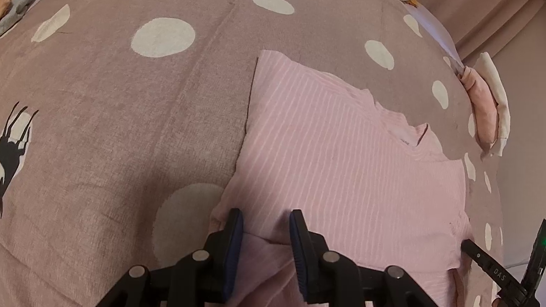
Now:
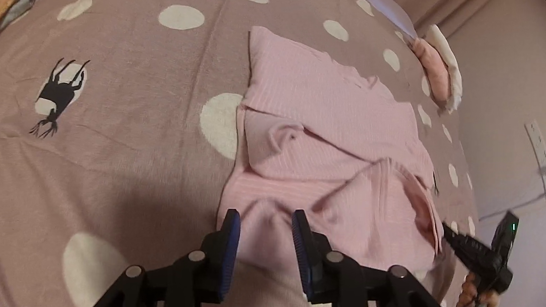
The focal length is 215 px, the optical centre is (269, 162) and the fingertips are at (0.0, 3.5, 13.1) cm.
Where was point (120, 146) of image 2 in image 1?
[56, 257]
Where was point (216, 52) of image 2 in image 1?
[195, 99]
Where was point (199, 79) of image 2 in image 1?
[158, 152]
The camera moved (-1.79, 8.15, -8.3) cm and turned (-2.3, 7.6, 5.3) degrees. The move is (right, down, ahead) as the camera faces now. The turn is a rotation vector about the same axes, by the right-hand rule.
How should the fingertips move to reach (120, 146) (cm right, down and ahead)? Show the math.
Same point in image 1: (56, 257)
Lens distortion: too large to triangulate
Estimated depth ~ 14.2 cm
Right of the camera ~ -11.9 cm
Down from the camera ~ -1.2 cm
Offset = (right, down, depth) - fingertips = (-11.9, -1.2, 14.2) - (0.0, 3.5, 13.1) = (-11.9, -4.7, 1.1) cm
Between the fingers? no
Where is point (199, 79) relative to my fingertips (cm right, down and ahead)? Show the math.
Same point in image 1: (158, 152)
Lens distortion: large, but it has little effect on this depth
Without the rotation = (158, 152) rotated by (2.3, -7.6, -5.3) degrees = (118, 155)
Parallax in x = 118 - 199 = -81 px
Pixels from centre = 118 - 269 = -151 px
Depth = (focal length * move right - pixels from centre * move ahead) / parallax = (215 * (-1.79) - (-151) * (-8.3)) / (-81) = (-384.85 - 1253.3) / (-81) = -1638.15 / (-81) = 20.2 cm
Right of the camera ~ -7.2 cm
Down from the camera ~ -8.6 cm
Offset = (right, down, depth) - fingertips = (-7.2, -8.6, 20.2) - (0.0, 3.5, 13.1) = (-7.2, -12.1, 7.1) cm
Between the fingers? no
